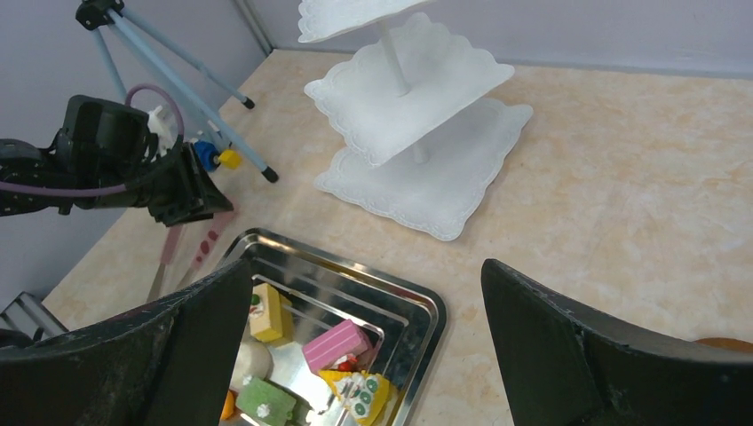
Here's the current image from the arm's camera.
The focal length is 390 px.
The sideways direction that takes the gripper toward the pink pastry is left.
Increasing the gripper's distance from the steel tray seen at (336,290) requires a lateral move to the right.
